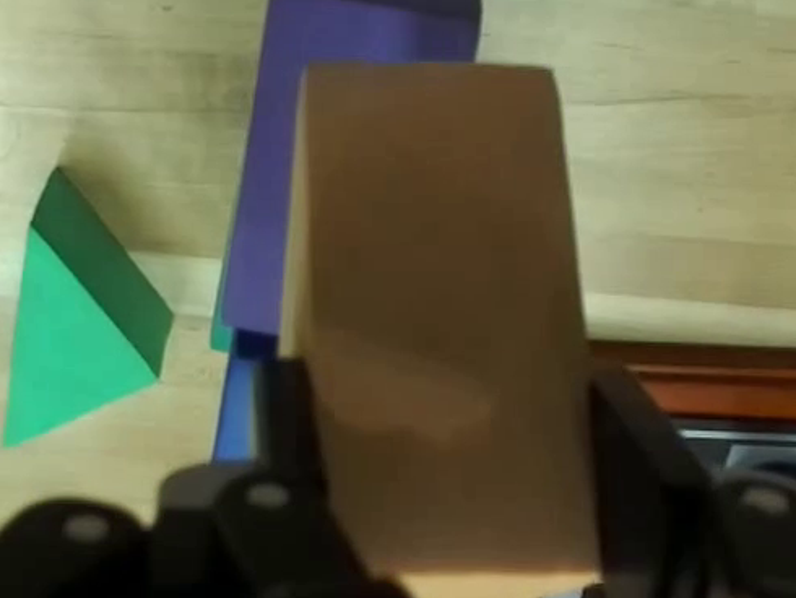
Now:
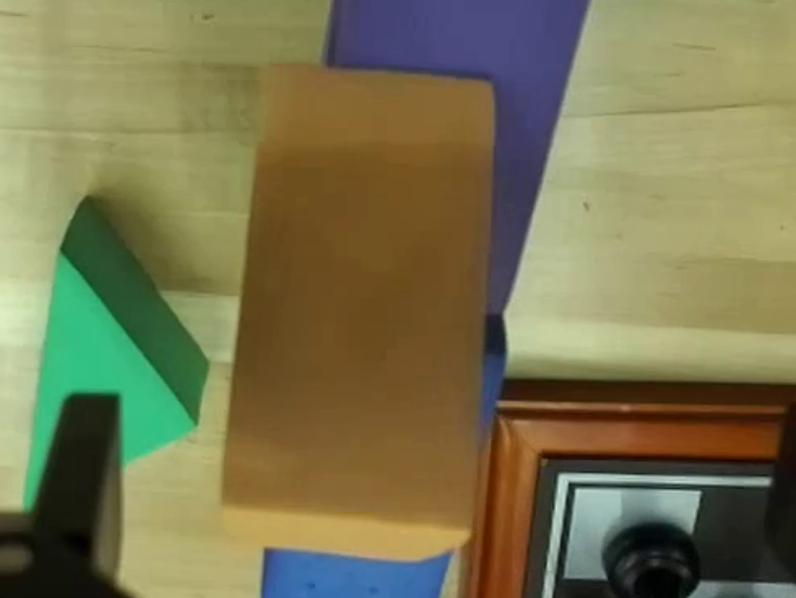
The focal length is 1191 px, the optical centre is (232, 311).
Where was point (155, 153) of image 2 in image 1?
[120, 129]
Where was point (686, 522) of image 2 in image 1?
hidden
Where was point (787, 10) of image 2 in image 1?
[706, 15]
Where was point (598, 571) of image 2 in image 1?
hidden
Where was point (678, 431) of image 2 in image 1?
hidden
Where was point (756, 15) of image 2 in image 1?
[677, 19]
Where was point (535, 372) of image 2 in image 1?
hidden
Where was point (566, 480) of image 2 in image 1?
hidden
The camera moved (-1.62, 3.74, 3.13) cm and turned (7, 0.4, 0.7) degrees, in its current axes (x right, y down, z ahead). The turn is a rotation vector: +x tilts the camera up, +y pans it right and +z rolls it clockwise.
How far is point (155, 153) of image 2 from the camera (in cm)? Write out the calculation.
Match in image 1: (120, 129)
Lens distortion: small
Corrected for the turn = (120, 129) rotated by (-7, -0.4, -0.7) degrees = (112, 277)
Shift in y = 277 − 153 = 124 px
Pixels from centre = 277 − 311 = -34 px
Depth = (focal length × move down − pixels from centre × move ahead) ÷ shift = (1191 × 3.74 − (-34) × 3.13) ÷ 124 = (4454.34 − (-106.42)) ÷ 124 = 4560.76 ÷ 124 = 36.8 cm
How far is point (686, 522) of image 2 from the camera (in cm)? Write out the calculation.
Match in image 1: hidden, so can't triangulate
Depth by eye ≈ 39.6 cm
